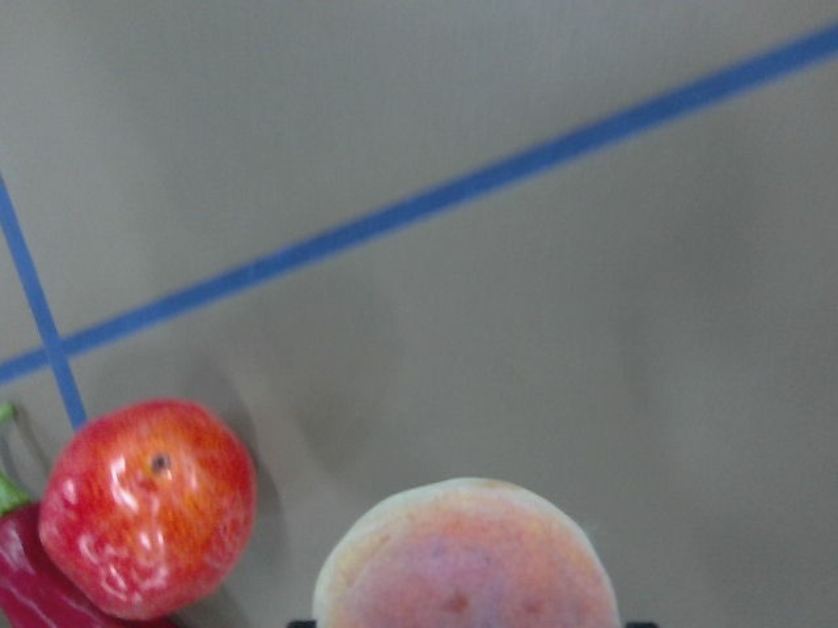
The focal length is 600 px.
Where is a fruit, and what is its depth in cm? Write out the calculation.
Position in the image: (149, 500)
Endpoints: (77, 432), (223, 578)
Size in the image = √((223 - 77)² + (578 - 432)²) = 206 px
Physical size ≈ 7.4 cm
Depth = focal length × physical size / size in the image = 600 × 7.4 / 206 = 21.6 cm
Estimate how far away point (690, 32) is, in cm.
21.3
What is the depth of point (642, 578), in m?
0.235
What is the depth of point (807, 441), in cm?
21.8
